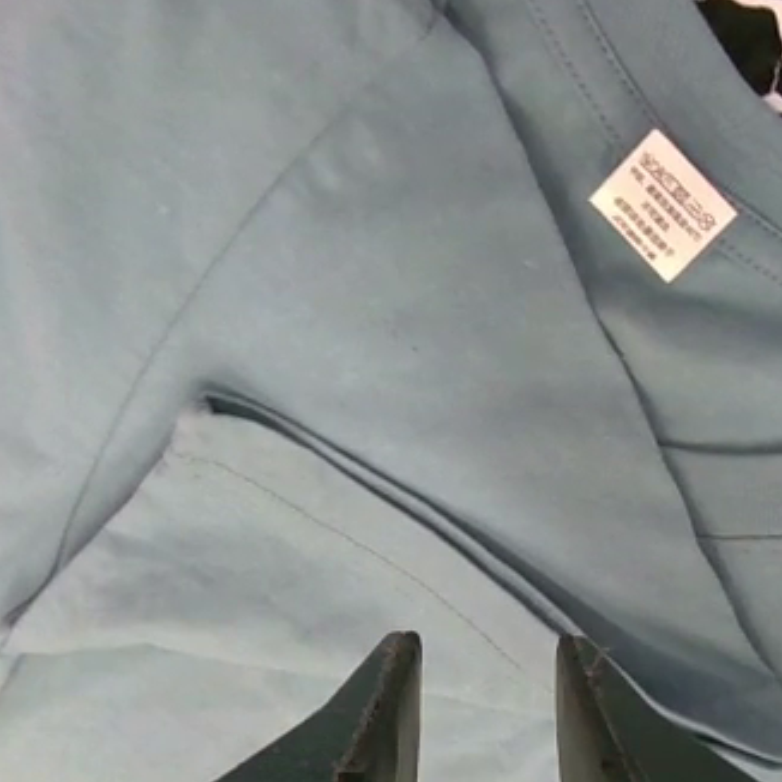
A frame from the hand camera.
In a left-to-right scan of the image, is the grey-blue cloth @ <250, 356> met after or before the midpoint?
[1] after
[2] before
[2] before
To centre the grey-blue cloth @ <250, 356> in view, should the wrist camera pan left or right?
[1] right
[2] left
[2] left
